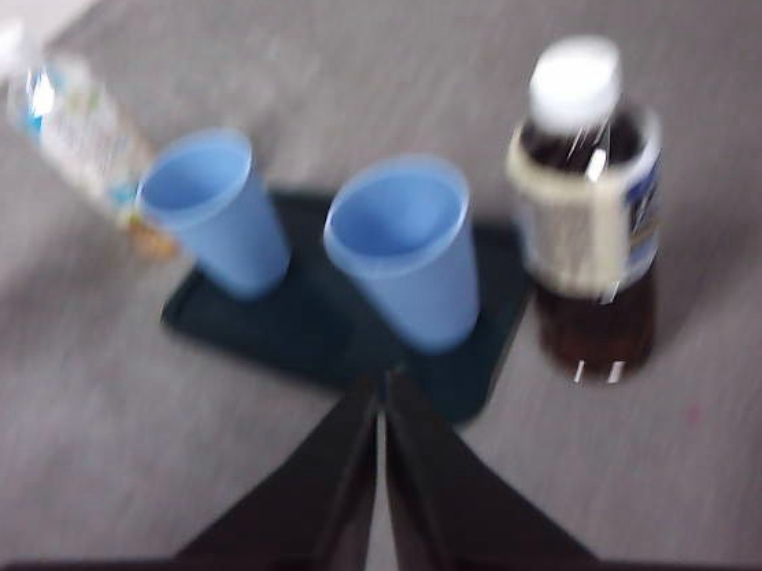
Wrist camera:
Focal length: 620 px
Going straight to the blue cup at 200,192 from the bottle at 584,149, does the wrist move toward the image's left or right side?
A) left
B) right
A
To bring the blue cup into the middle of the view after focusing on the bottle at 584,149, should I tell the operator to pan left or right?
A) left
B) right
A
In 'the blue cup is ___ the camera than the bottle at 584,149', which phrase, closer to or farther from, would make the sentence wrong?
A) closer to
B) farther from
A
Suppose someone stood far beyond both objects, looking straight back toward the camera. Which would be farther from them, the blue cup or the bottle at 584,149?
A) the blue cup
B) the bottle
B
